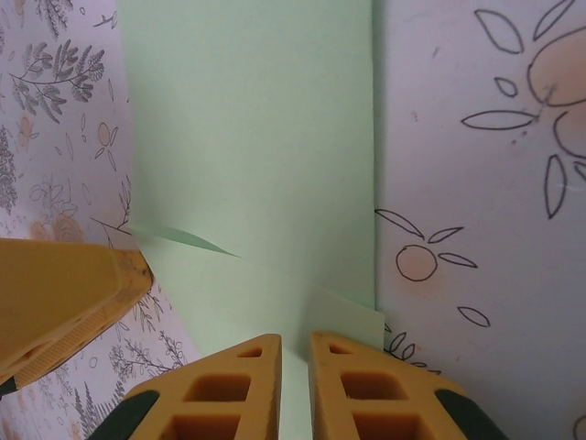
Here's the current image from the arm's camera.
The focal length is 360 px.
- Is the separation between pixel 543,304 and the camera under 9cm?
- yes
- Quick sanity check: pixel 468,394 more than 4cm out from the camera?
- yes
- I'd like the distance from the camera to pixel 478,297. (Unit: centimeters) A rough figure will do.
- 7cm
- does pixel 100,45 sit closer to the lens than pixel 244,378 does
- no
